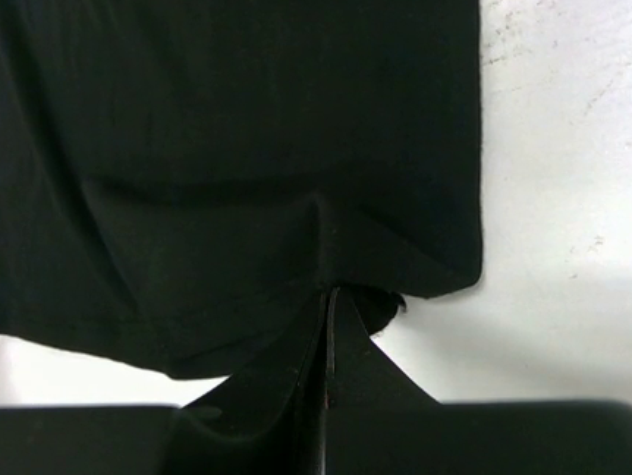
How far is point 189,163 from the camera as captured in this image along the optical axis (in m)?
0.27

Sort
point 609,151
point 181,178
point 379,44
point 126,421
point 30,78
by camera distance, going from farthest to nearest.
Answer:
point 30,78, point 181,178, point 379,44, point 609,151, point 126,421

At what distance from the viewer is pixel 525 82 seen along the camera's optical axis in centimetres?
16.6

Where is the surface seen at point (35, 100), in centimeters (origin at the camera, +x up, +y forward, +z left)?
(8.5, 36.3, 17.3)

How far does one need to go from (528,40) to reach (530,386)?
10.4cm

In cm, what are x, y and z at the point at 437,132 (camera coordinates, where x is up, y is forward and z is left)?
(3.4, 18.5, -4.0)

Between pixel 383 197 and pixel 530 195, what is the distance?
0.05 m

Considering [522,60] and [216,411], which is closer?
[216,411]

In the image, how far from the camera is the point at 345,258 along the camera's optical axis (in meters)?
0.19

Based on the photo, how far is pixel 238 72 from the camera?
24.3cm

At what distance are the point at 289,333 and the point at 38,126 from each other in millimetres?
308

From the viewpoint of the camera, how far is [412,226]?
193 millimetres

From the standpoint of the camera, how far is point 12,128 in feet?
1.29

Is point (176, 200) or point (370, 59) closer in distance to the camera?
point (370, 59)

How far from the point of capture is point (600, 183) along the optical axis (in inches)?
6.10

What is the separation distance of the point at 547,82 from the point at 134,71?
210 mm

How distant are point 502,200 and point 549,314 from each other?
1.46 inches

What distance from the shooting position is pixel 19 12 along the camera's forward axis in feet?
1.23

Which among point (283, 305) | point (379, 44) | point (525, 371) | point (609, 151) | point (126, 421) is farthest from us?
point (283, 305)

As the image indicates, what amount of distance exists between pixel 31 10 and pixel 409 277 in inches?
12.28

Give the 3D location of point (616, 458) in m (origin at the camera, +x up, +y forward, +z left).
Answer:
(-0.012, 0.031, -0.017)

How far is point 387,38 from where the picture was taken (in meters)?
0.19

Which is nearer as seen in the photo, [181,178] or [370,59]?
[370,59]
